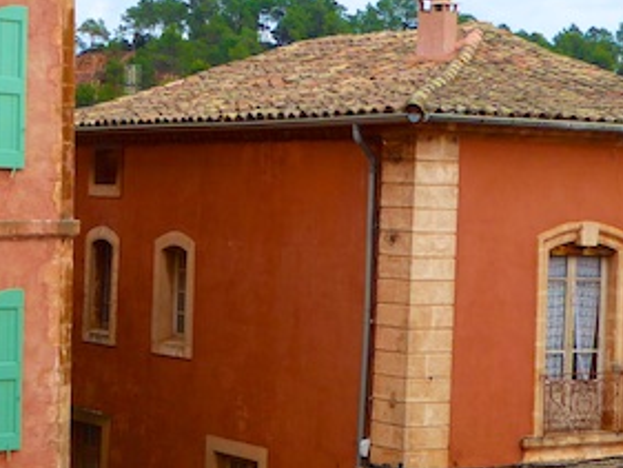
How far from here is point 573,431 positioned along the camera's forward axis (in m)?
23.2

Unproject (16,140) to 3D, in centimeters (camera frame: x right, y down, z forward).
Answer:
(-305, -97, 1907)

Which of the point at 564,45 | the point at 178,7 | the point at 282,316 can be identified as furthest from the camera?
the point at 178,7

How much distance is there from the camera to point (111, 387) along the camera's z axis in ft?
87.9

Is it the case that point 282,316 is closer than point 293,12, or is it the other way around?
point 282,316

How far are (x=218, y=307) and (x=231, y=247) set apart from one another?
33.5 inches

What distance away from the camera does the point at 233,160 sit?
2444 cm

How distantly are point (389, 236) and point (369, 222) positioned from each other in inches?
14.8

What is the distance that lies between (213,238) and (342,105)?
11.2ft

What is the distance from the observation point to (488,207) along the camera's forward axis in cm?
2213

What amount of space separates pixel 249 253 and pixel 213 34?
26.5m

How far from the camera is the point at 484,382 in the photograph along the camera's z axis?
72.6 ft

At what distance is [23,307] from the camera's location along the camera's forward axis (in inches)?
759

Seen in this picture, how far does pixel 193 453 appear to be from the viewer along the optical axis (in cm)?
2493

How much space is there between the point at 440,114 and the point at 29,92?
15.6 ft

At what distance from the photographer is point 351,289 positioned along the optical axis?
22.3 meters

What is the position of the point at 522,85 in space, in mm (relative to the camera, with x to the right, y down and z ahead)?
(2600, -1836, 23284)

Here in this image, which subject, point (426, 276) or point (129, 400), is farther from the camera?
point (129, 400)

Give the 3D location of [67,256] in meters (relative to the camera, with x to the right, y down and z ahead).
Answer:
(-2.61, 0.23, 19.68)

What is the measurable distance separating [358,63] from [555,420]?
5767 mm

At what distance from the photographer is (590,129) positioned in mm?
22705

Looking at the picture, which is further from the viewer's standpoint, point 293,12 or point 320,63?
point 293,12

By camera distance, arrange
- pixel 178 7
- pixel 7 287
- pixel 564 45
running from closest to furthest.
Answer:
pixel 7 287
pixel 564 45
pixel 178 7
